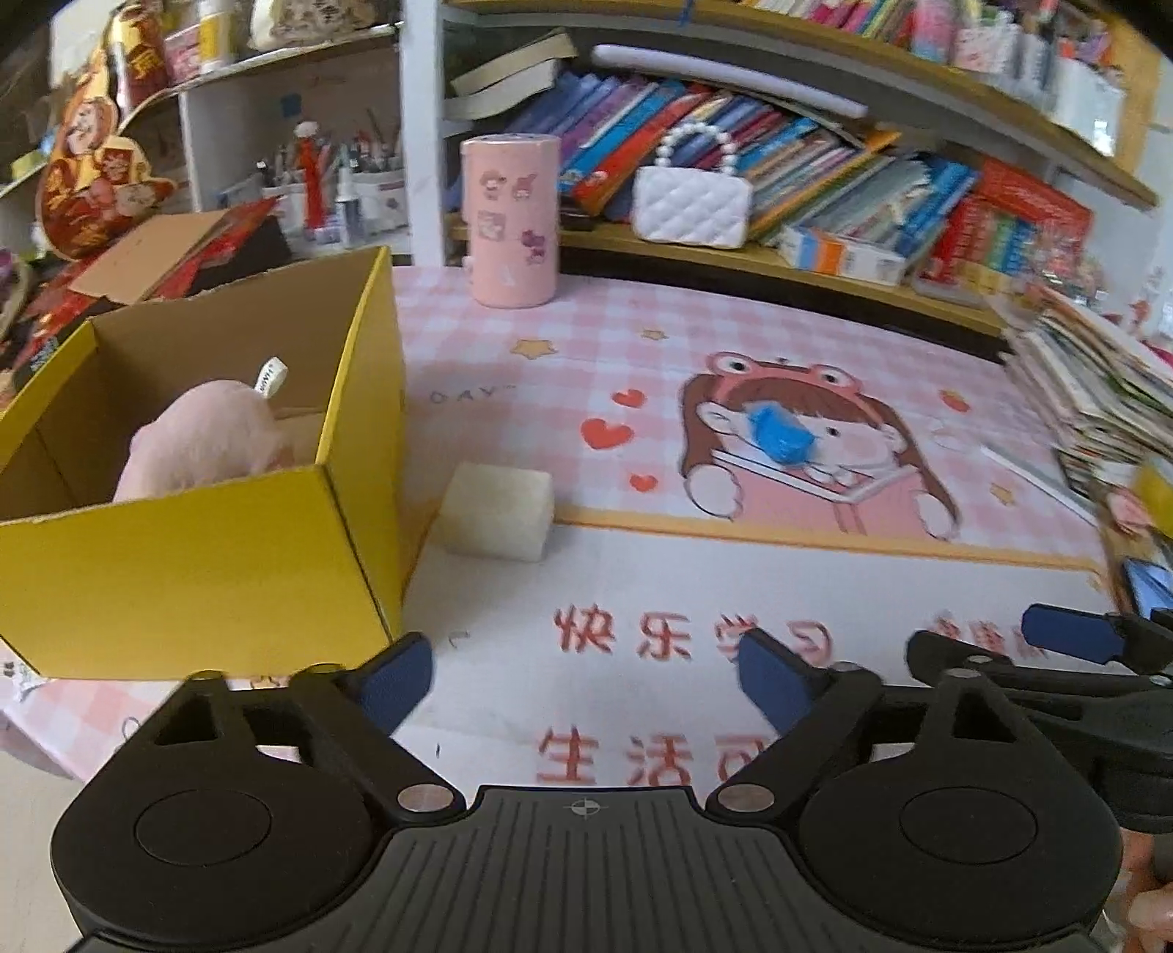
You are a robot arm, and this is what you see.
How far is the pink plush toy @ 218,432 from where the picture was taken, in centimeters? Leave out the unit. 21.1
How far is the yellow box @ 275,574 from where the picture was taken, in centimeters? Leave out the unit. 16.7
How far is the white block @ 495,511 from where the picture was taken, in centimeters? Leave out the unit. 26.2
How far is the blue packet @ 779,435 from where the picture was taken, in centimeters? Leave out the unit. 33.8
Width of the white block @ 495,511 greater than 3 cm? Yes.
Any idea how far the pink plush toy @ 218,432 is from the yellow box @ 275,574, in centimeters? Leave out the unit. 9.7
